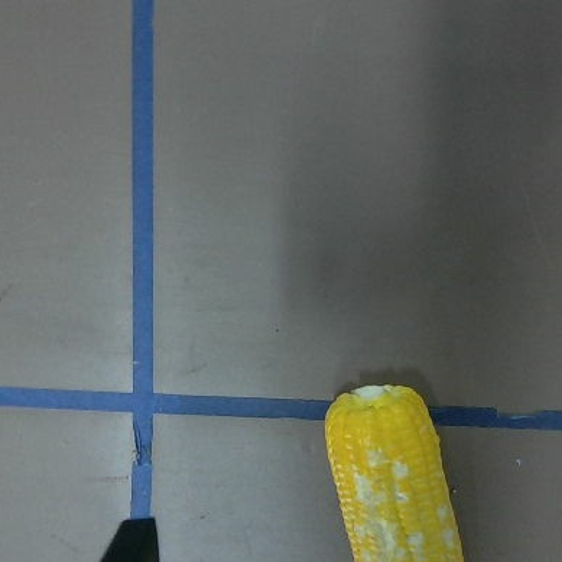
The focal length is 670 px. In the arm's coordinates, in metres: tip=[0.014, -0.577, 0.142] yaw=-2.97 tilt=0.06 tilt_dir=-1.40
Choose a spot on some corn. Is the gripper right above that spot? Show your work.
Corn: pixel (383, 441)
Where the gripper would land: (335, 399)
Gap right in the image ≈ 0.019 m
Gap up in the image ≈ -0.013 m
Image right, in the arm's axes = (cos(yaw), sin(yaw)) = (cos(-2.97), sin(-2.97)) = (-0.985, -0.171)
Image up, in the arm's axes = (-sin(yaw), cos(yaw)) = (0.171, -0.985)
Move = gap right * image right + gap up * image up = 0.019 * (-0.985, -0.171) + (-0.013) * (0.171, -0.985) = (-0.021, 0.010) m
Target = tip + move = (0.014, -0.577) + (-0.021, 0.010) = (-0.007, -0.567) m
Distance to move = sqrt((-0.021)^2 + 0.010^2) = 0.023 m
Lined up (within 0.02 m)? 0.023 >= 0.02, so no
